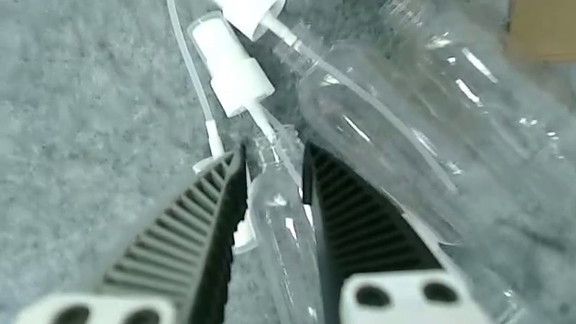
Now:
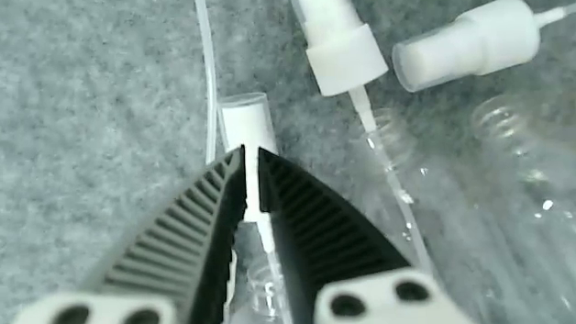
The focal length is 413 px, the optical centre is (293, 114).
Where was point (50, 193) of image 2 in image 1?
[50, 134]
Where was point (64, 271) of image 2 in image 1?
[65, 210]
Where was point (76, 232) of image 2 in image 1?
[73, 170]
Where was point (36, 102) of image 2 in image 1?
[36, 56]
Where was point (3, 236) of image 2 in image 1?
[11, 182]
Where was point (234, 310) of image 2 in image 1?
hidden
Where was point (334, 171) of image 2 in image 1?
[282, 83]
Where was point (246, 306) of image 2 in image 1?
hidden
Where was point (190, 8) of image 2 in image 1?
out of view
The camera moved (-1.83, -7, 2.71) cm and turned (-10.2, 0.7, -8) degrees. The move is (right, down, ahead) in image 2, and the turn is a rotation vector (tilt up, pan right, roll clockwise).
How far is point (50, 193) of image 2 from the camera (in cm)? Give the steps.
Match in image 1: (50, 134)
Lens distortion: small
Corrected for the turn = (50, 134) rotated by (10.2, -0.7, 8) degrees = (44, 25)
Shift in y = 25 - 193 = -168 px
Pixels from centre = 25 - 114 = -89 px
Depth = (focal length · move down - pixels from centre · move ahead) / shift = (413 · (-7) - (-89) · 2.71) / (-168) = (-2891 - (-241.19)) / (-168) = -2649.81 / (-168) = 15.8 cm
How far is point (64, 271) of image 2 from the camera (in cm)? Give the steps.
Match in image 1: (65, 210)
Lens distortion: small
Corrected for the turn = (65, 210) rotated by (10.2, -0.7, 8) degrees = (57, 103)
Shift in y = 103 - 271 = -168 px
Pixels from centre = 103 - 114 = -11 px
Depth = (focal length · move down - pixels from centre · move ahead) / shift = (413 · (-7) - (-11) · 2.71) / (-168) = (-2891 - (-29.81)) / (-168) = -2861.19 / (-168) = 17.0 cm
